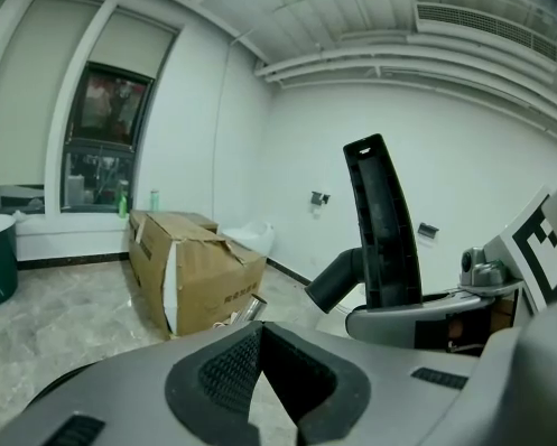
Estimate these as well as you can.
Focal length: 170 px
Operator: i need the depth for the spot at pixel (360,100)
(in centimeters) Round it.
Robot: The spot at pixel (360,100) sits about 162 cm away.
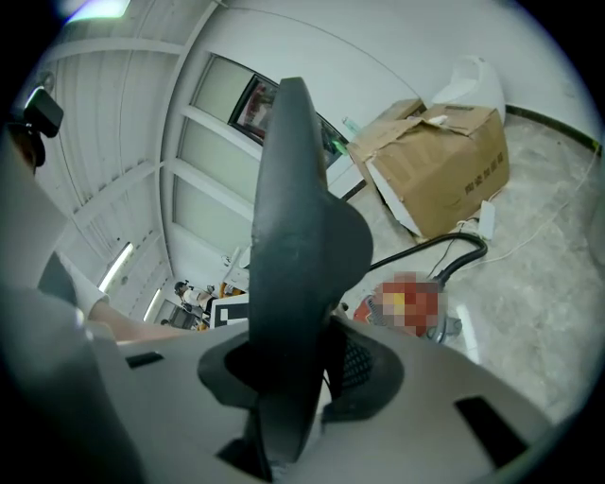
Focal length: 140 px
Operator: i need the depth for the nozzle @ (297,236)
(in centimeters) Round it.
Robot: The nozzle @ (297,236) sits about 6 cm away.
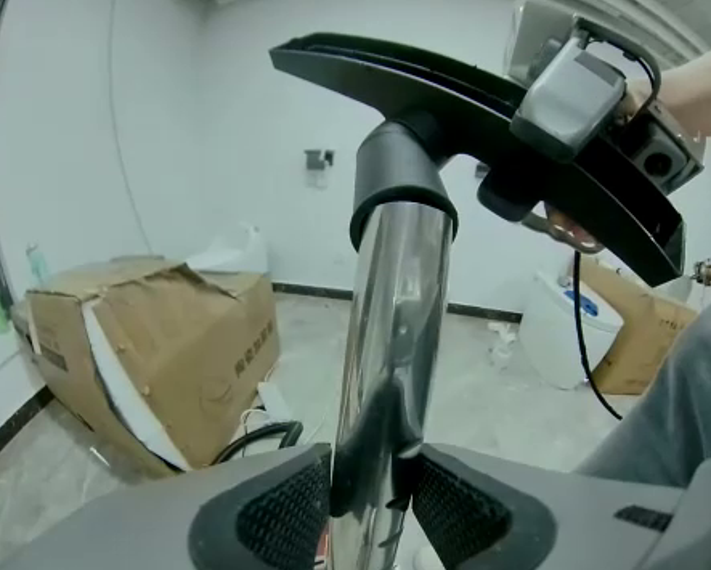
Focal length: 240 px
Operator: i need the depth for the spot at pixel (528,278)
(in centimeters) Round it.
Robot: The spot at pixel (528,278) sits about 161 cm away.
